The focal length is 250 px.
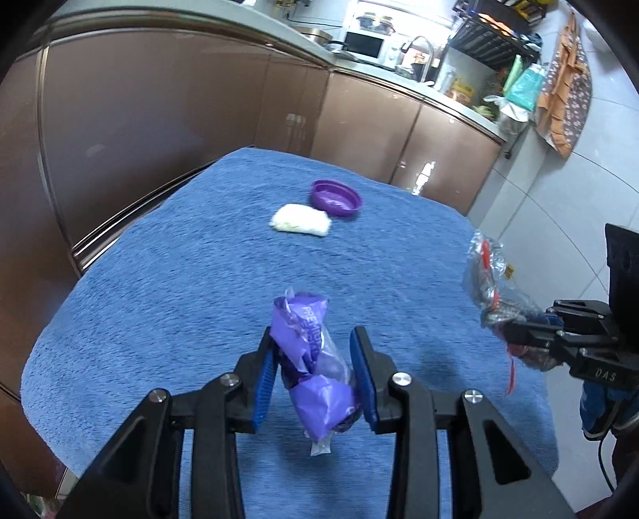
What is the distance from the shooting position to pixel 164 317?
0.182 m

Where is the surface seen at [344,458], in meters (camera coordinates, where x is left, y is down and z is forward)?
(-0.020, 0.134, 0.135)

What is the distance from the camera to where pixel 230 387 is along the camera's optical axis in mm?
72

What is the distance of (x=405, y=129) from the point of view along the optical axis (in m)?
0.976

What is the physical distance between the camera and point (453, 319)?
0.875 ft

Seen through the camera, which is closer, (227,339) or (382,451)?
(382,451)

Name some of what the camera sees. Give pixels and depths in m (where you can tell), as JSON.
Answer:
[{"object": "blue towel", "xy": [200, 288], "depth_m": 0.214}, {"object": "crumpled purple wrapper", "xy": [308, 359], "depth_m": 0.098}, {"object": "white crumpled tissue", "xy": [300, 220], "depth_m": 0.310}, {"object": "purple lid", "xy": [336, 199]}, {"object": "microwave", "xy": [366, 42]}]

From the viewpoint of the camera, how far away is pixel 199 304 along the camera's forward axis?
20.2cm

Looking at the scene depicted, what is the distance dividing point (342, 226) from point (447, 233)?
0.238m

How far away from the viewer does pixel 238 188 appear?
36.6cm

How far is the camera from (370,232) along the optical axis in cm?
35.4

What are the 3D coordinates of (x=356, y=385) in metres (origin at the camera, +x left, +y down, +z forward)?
(-0.017, 0.050, 0.096)

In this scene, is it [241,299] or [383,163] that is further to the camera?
[383,163]

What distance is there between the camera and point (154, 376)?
5.66 inches

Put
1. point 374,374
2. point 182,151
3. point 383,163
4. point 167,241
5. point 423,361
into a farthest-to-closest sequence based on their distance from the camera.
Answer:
point 383,163 > point 182,151 > point 167,241 > point 423,361 > point 374,374

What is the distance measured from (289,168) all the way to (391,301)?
333 mm

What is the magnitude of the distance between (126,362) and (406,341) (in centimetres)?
25.6

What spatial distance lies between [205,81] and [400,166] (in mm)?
1008
